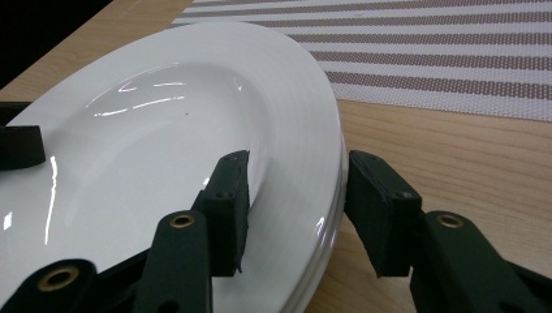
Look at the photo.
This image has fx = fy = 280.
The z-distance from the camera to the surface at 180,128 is 179 mm.
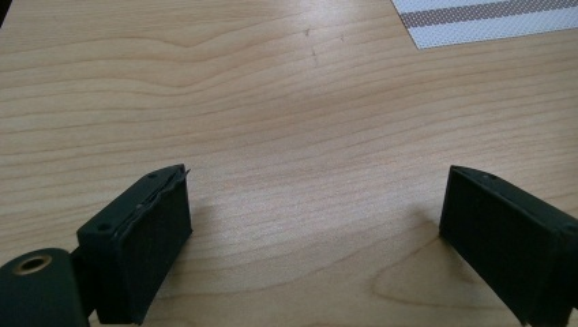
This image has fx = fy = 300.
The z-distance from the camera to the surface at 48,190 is 107 mm.
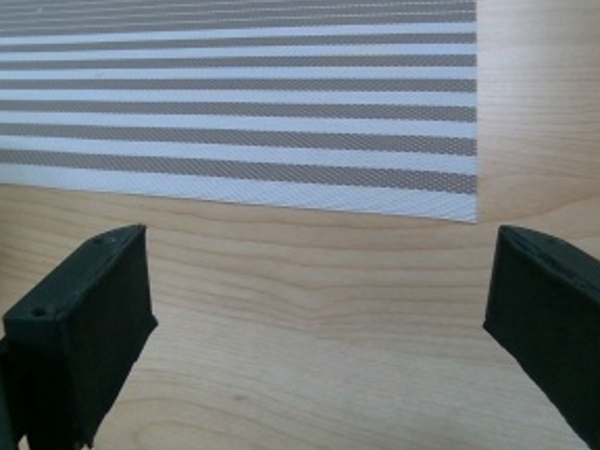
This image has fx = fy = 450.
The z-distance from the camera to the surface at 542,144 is 198 mm.
